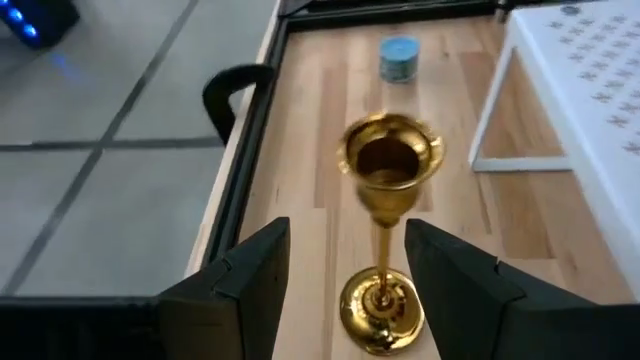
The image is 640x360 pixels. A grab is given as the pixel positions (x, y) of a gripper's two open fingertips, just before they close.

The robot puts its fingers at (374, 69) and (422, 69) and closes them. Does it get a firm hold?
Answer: Yes

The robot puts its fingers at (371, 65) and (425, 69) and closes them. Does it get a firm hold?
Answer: Yes

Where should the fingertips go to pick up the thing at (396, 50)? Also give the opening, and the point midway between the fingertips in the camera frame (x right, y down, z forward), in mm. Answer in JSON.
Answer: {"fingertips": [[371, 67], [425, 67]], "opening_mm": 69, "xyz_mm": [98, -149, 418]}

